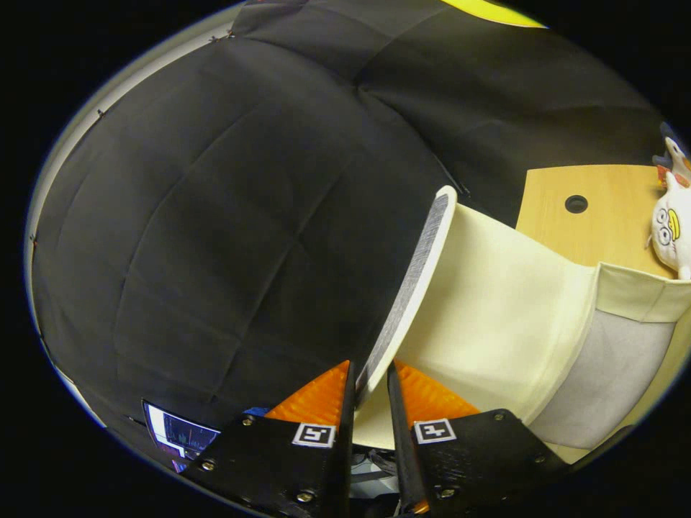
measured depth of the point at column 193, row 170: 20 in
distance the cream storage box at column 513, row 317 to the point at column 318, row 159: 25 in
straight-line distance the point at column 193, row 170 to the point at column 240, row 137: 7 in
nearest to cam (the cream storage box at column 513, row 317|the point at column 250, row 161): The cream storage box at column 513, row 317
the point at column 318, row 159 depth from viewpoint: 24 in
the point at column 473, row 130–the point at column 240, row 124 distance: 26 in
